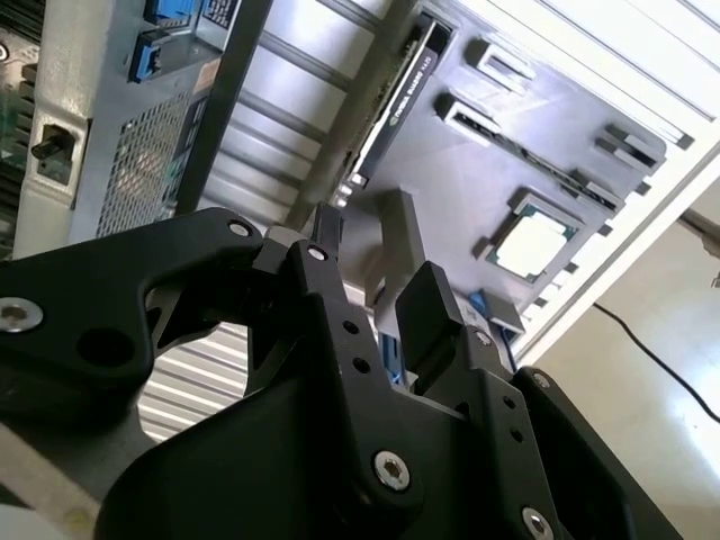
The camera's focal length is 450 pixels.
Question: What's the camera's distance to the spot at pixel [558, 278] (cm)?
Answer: The camera is 37.3 centimetres from the spot at pixel [558, 278].

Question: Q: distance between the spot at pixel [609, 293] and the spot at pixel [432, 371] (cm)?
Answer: Somewhere around 153.4 centimetres.

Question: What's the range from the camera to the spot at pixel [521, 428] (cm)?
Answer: I'd estimate 8.6 centimetres.

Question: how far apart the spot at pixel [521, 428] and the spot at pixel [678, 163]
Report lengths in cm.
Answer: approx 32.8 centimetres

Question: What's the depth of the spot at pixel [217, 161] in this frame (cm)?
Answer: Its depth is about 32.0 centimetres.

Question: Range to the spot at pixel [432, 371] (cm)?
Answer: Somewhere near 12.2 centimetres.

